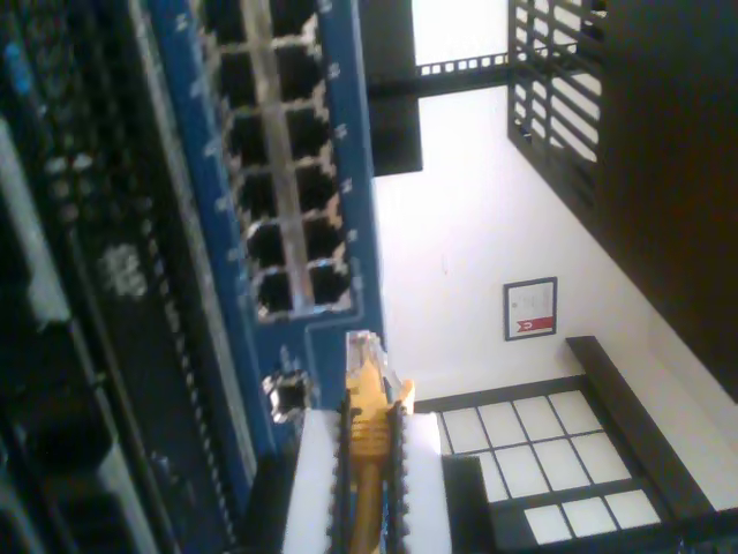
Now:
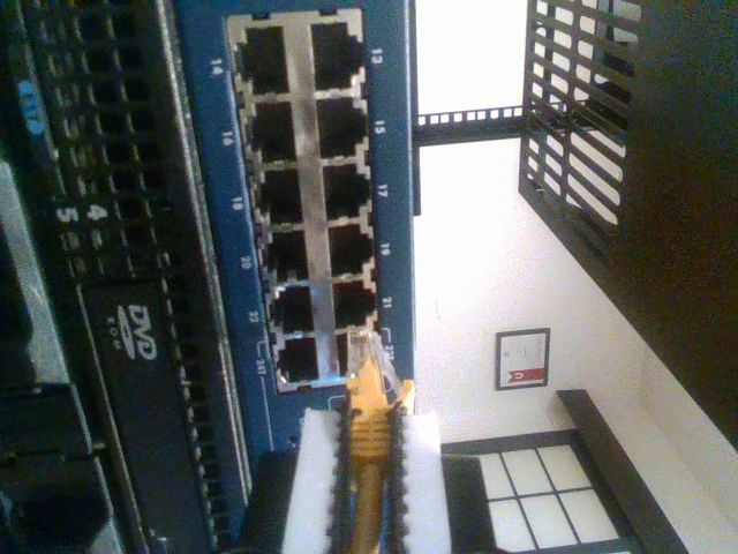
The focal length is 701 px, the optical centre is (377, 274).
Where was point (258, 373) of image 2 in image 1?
[240, 307]
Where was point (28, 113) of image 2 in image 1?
[15, 74]
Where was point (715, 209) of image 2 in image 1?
[684, 141]
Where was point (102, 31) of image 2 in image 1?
out of view
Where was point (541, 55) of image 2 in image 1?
[524, 2]
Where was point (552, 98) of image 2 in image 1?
[537, 43]
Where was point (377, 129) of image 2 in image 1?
[332, 72]
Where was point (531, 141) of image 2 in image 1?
[517, 87]
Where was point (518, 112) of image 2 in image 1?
[506, 59]
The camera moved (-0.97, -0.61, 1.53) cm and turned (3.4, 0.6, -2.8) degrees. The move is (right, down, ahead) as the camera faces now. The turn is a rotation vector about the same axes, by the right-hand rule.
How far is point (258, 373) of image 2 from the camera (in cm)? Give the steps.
Same point in image 1: (240, 307)
Lens distortion: small
Corrected for the turn = (240, 307) rotated by (-3.4, -0.6, 2.8) degrees = (229, 342)
Disparity in y = 342 − 373 = -31 px
Pixels from centre = 342 − 274 = 68 px
Depth = (focal length × move down − pixels from centre × move ahead) / disparity = (701 × (-0.61) − 68 × 1.53) / (-31) = (-427.61 − 104.04) / (-31) = -531.65 / (-31) = 17.1 cm
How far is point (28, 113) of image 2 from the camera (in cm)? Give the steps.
Same point in image 1: (15, 74)
Lens distortion: small
Corrected for the turn = (15, 74) rotated by (-3.4, -0.6, 2.8) degrees = (21, 100)
Disparity in y = 100 − 113 = -13 px
Pixels from centre = 100 − 274 = -174 px
Depth = (focal length × move down − pixels from centre × move ahead) / disparity = (701 × (-0.61) − (-174) × 1.53) / (-13) = (-427.61 − (-266.22)) / (-13) = -161.39 / (-13) = 12.4 cm
